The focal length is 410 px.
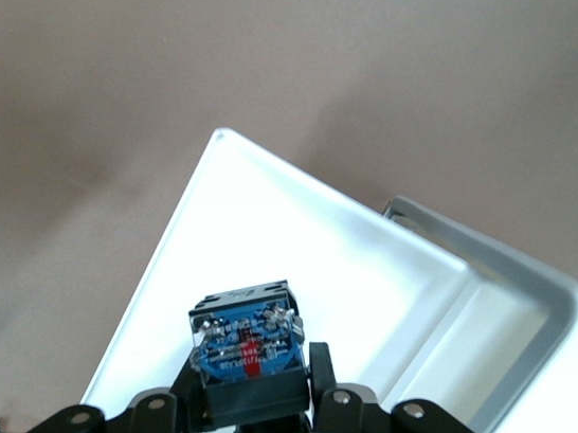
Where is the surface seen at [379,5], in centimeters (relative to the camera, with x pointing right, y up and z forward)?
(8.6, 20.0, 38.6)

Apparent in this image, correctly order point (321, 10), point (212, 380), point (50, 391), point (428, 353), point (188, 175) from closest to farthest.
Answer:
point (212, 380) → point (428, 353) → point (321, 10) → point (188, 175) → point (50, 391)

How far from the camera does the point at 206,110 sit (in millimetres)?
411

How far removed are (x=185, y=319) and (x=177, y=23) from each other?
28.3cm

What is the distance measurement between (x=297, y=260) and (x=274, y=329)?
13.5 centimetres

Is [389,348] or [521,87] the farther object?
[521,87]

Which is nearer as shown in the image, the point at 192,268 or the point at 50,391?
the point at 192,268

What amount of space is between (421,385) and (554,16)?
359 mm

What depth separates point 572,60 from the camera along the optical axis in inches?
15.32

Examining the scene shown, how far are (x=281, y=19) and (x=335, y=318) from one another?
283 millimetres

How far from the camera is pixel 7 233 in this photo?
17.54 inches

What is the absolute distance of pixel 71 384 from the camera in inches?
18.97

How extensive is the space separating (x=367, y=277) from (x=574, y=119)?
29.2 centimetres

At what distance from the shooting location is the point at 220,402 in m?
0.14

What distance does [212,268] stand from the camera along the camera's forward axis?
0.28m

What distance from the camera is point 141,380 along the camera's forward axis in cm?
30.2

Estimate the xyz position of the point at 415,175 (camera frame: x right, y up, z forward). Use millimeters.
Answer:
(129, 42, 417)

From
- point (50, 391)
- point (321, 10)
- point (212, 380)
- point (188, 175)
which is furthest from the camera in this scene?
point (50, 391)

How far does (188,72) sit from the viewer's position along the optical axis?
0.40 metres

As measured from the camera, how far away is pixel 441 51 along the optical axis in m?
0.39

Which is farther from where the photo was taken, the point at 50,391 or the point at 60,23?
the point at 50,391

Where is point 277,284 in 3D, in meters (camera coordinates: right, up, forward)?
(-0.005, -0.028, 0.169)

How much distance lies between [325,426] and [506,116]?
1.293 feet
